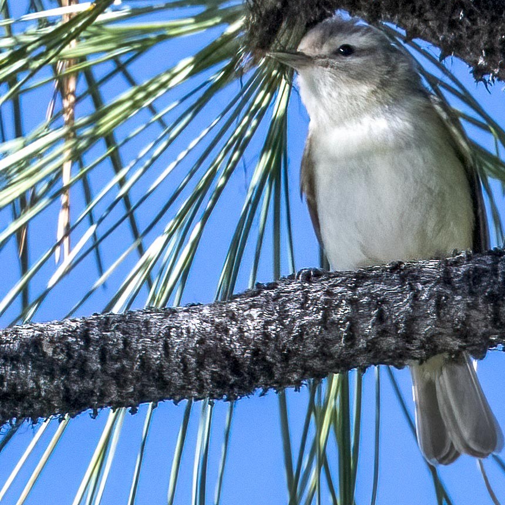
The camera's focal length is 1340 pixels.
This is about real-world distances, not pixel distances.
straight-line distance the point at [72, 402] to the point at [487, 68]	93 mm
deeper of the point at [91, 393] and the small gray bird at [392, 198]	the small gray bird at [392, 198]
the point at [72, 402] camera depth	235 mm
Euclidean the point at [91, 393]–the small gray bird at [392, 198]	111 mm
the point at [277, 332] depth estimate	233 mm
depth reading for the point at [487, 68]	233 mm
